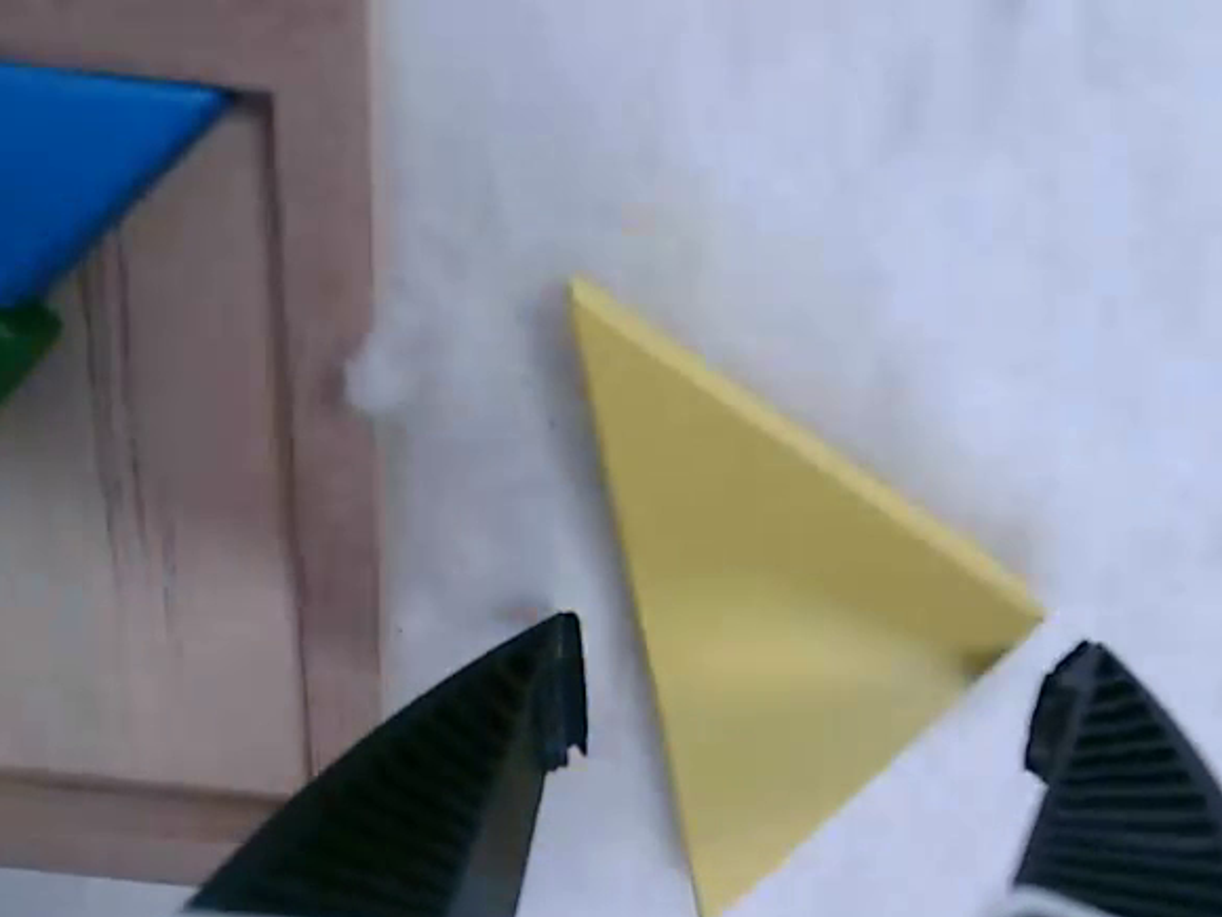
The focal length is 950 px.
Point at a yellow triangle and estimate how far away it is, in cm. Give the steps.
Location: (778, 603)
Edge pixels: (636, 604), (961, 533)
Size in pixels = √((961 - 636)² + (604 - 533)²) = 333 px
Actual size ≈ 4.0 cm
Distance = focal length · actual size / size in pixels = 950 · 4.0 / 333 = 11.4 cm
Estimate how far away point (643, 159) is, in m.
0.10
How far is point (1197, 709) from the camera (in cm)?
12.7
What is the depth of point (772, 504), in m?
0.11
